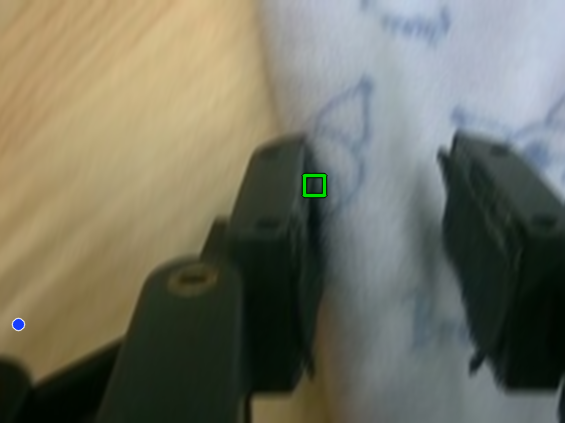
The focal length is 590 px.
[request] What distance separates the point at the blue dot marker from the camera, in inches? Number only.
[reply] 4.3
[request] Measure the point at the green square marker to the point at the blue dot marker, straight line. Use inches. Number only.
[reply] 2.3
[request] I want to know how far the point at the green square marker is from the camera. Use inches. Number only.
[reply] 3.9
